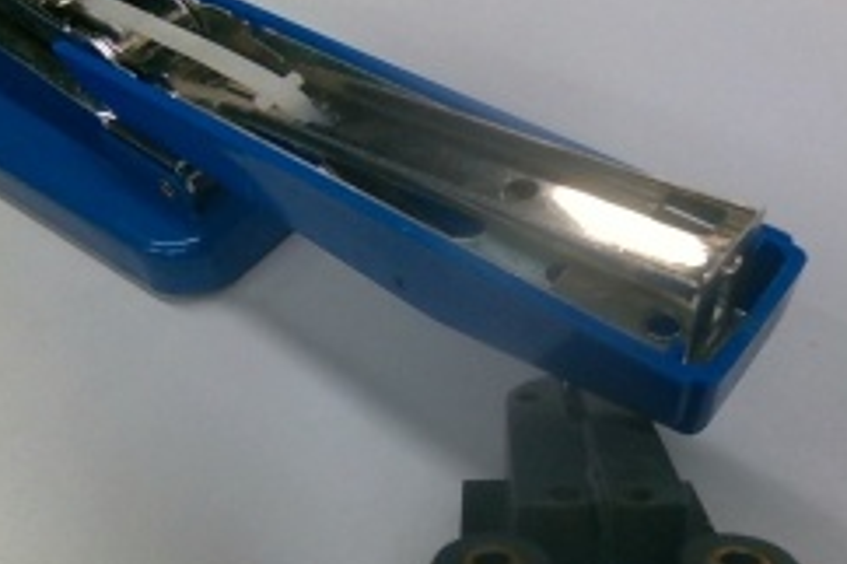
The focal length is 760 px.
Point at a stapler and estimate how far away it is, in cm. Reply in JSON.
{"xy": [173, 120], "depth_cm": 11.3}
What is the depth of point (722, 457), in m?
0.117
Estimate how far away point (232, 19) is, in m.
0.120
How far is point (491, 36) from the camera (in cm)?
16.9
